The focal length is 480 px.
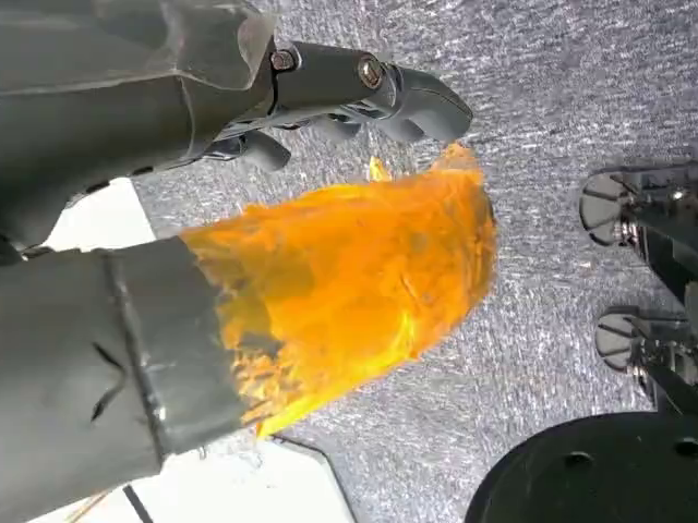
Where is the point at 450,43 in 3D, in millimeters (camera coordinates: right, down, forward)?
(121, -261, 565)

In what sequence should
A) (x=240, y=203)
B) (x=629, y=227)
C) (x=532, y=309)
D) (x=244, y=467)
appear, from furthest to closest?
(x=244, y=467) → (x=240, y=203) → (x=532, y=309) → (x=629, y=227)

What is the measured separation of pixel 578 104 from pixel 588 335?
29.6 cm

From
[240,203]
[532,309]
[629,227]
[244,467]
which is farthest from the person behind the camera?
[244,467]

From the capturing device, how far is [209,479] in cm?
158.8

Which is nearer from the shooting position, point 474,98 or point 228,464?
point 474,98

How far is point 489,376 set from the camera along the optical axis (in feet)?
2.449

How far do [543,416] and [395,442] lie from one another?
0.338 meters

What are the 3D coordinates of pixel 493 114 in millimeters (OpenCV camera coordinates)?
(174, -177, 571)

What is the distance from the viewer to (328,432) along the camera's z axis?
108.0 centimetres

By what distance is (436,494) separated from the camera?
3.123 feet

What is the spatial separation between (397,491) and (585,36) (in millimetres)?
925

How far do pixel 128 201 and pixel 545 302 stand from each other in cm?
94.4

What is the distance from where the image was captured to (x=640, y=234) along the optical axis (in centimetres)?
44.8

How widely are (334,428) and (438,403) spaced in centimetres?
32.0

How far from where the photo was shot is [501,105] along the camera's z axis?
56.2 centimetres

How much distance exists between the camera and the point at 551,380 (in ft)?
2.253

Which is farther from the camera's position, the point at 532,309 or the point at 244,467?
the point at 244,467

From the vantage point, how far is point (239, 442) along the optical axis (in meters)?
1.347

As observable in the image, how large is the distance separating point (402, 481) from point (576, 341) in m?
0.545

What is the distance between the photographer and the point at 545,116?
539mm

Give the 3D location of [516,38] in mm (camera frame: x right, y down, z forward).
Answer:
(184, -246, 522)
